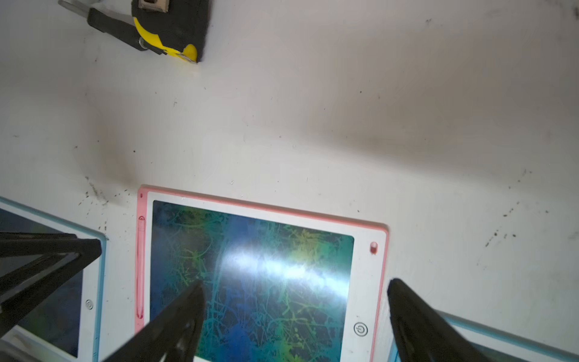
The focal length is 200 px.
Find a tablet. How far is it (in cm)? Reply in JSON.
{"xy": [288, 269], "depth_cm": 20.8}
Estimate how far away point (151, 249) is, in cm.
24.3
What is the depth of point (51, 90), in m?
0.266
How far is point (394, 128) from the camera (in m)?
0.180
